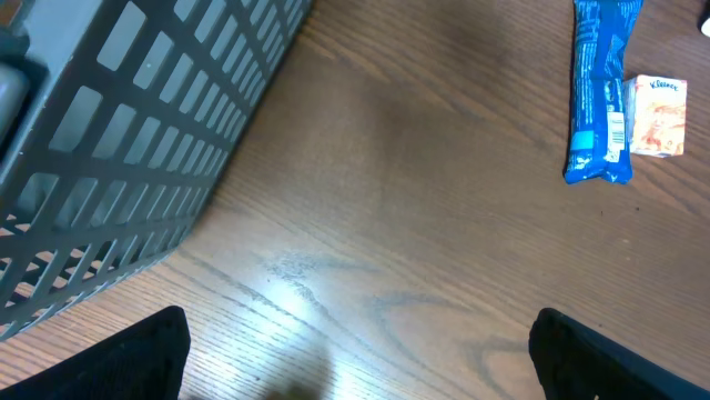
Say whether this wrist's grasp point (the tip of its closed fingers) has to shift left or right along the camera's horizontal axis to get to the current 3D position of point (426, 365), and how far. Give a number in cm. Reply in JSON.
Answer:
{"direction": "right", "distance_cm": 7.1}

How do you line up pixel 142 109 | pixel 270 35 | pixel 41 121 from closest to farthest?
pixel 41 121
pixel 142 109
pixel 270 35

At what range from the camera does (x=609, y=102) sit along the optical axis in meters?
0.346

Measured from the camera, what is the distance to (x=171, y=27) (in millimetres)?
159

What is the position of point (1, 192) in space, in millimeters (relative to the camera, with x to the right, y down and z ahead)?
(-114, -3, 115)

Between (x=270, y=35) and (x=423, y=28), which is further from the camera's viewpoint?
(x=423, y=28)

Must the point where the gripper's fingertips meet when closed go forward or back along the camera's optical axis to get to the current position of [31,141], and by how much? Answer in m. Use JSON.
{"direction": "forward", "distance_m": 0.020}

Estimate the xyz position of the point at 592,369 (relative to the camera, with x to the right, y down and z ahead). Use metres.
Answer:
(0.047, 0.033, 0.071)

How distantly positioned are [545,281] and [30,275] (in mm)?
402

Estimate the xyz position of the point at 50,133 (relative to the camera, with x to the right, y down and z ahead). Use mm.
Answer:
(-105, -23, 122)

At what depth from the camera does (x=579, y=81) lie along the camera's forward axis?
36.0cm

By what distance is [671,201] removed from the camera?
37.8cm

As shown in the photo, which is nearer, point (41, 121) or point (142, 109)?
point (41, 121)

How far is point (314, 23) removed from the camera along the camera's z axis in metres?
0.371

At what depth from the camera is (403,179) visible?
368mm

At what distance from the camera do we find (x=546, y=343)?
0.088 metres

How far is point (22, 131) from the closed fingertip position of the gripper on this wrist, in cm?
12.0

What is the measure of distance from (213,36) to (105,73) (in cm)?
8.3

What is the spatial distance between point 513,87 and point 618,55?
0.102 meters

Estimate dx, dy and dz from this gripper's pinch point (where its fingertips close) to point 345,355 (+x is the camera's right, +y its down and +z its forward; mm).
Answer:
(-11, 120, 263)

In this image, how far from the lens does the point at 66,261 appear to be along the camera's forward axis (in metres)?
0.172

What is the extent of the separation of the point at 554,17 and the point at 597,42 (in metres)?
0.054

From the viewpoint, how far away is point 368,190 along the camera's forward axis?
0.366 metres

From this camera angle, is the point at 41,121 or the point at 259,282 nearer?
the point at 41,121

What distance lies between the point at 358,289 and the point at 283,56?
0.820ft

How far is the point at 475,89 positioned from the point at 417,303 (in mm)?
229

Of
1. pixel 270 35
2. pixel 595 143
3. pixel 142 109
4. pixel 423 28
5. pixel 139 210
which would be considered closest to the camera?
pixel 142 109
